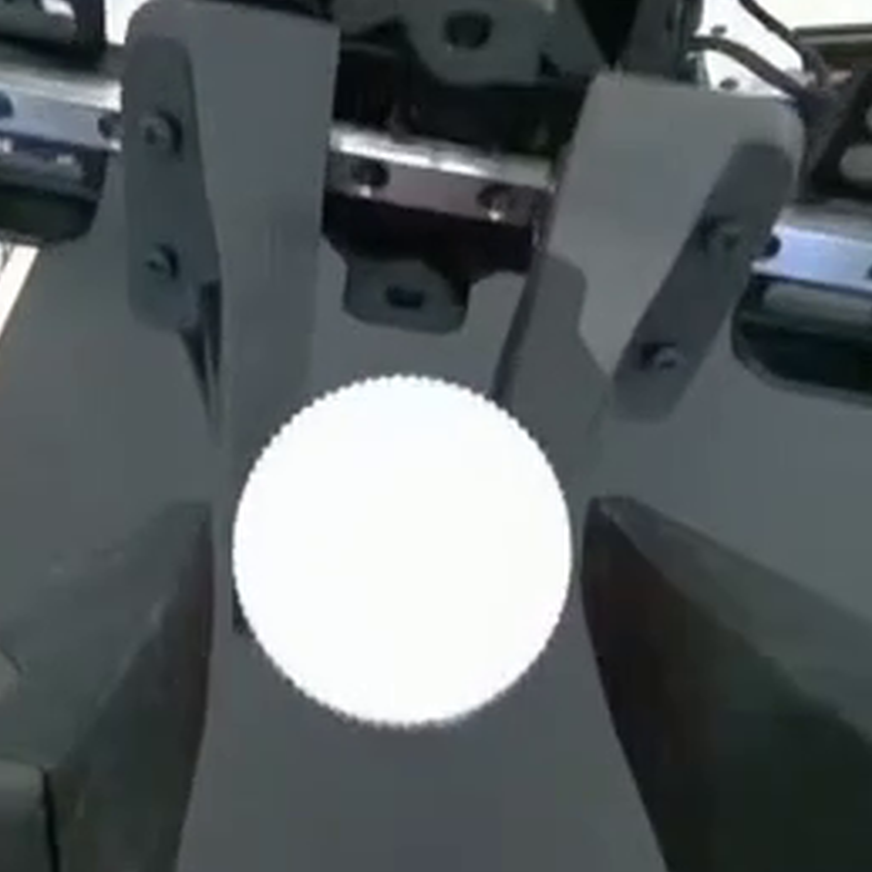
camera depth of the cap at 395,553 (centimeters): 8.4
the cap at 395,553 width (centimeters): 2.6
